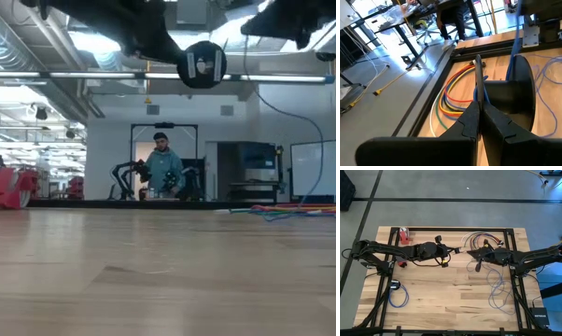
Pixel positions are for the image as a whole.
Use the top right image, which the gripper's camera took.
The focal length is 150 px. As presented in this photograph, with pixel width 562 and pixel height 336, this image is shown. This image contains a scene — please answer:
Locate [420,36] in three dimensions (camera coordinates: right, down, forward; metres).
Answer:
(-0.682, -1.059, 3.480)

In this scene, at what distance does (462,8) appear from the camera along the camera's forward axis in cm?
236.4

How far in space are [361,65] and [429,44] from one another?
225.8 cm

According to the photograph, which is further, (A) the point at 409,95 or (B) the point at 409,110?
(A) the point at 409,95

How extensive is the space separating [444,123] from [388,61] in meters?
3.70

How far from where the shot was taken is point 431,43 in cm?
345.6

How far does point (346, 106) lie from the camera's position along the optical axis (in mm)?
2701

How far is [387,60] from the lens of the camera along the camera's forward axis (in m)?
3.87

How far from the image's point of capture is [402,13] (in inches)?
90.25

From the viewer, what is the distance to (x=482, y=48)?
2.034 feet

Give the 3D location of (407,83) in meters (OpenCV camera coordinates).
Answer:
(-0.722, 0.004, 2.562)

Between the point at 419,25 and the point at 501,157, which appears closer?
the point at 501,157

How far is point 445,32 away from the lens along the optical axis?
3007 mm

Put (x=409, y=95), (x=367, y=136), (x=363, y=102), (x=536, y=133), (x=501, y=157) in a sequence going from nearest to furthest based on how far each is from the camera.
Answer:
(x=501, y=157), (x=536, y=133), (x=367, y=136), (x=409, y=95), (x=363, y=102)

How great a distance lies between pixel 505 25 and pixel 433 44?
5.124ft

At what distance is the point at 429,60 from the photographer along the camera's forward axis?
114.15 inches

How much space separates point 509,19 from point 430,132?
2880 millimetres

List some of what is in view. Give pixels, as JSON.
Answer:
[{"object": "blue cord", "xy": [485, 94]}]
